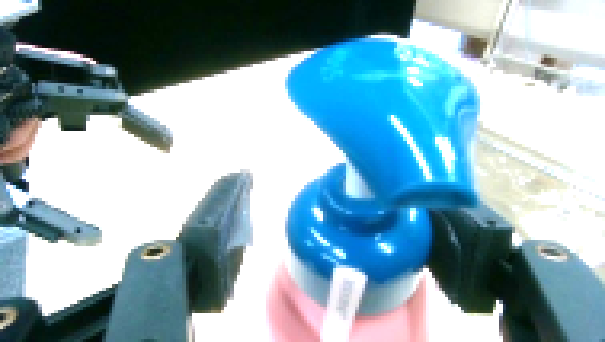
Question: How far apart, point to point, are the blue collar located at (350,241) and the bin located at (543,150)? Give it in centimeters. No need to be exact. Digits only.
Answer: 32

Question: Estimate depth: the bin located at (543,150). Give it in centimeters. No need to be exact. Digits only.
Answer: 30

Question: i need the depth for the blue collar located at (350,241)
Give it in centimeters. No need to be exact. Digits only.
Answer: 7

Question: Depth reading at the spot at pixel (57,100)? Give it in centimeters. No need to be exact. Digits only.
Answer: 20

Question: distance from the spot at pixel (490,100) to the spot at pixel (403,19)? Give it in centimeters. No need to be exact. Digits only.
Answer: 116

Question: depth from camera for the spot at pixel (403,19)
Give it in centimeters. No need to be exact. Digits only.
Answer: 131

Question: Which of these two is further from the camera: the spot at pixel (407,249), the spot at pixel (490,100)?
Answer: spot at pixel (490,100)

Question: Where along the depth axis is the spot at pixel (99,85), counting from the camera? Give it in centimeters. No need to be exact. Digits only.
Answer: 22

